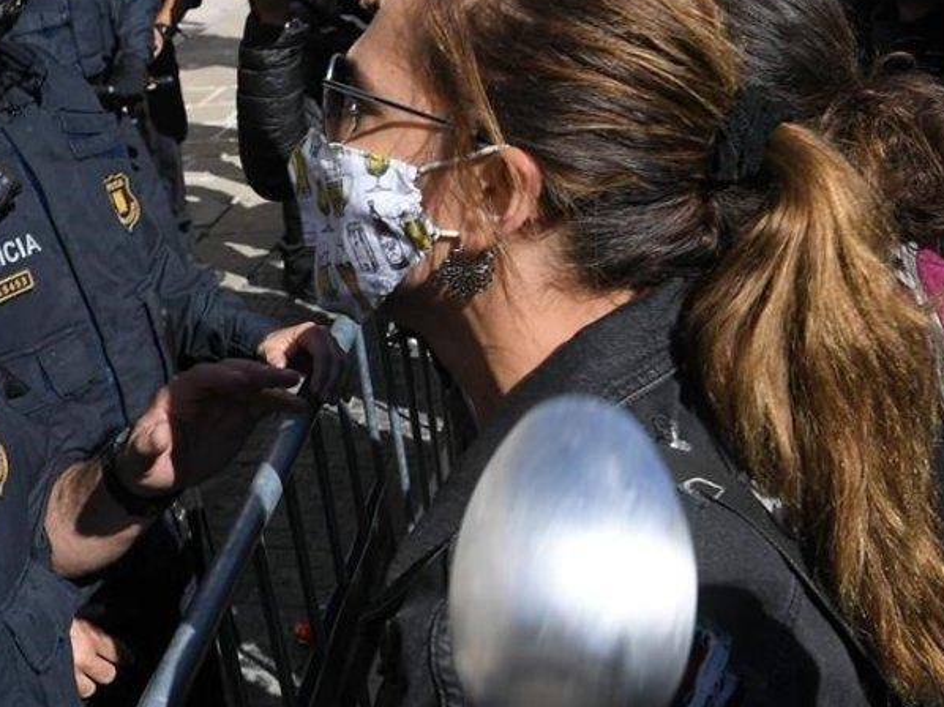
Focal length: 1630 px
Tell me how far into the scene the patterned face mask at column 362, row 221 sits, measured from the camera. Report lengths in millimetres.

Seen from the camera, the patterned face mask at column 362, row 221 lies at a depth of 981 millimeters.

